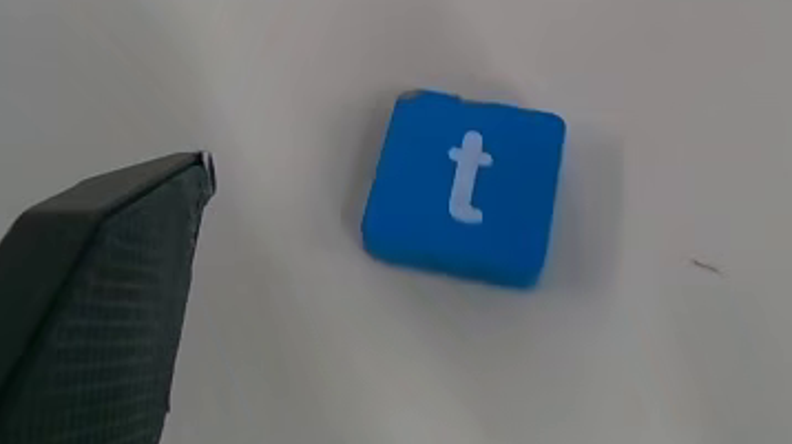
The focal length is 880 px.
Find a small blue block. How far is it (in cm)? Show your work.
Location: (470, 168)
Edge pixels: (377, 171), (553, 204)
Apparent size = √((553 - 377)² + (204 - 171)²) = 179 px
True size ≈ 3.2 cm
Depth = focal length × true size / apparent size = 880 × 3.2 / 179 = 15.7 cm
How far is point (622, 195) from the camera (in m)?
0.165
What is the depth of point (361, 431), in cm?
14.2
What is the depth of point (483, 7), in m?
0.187
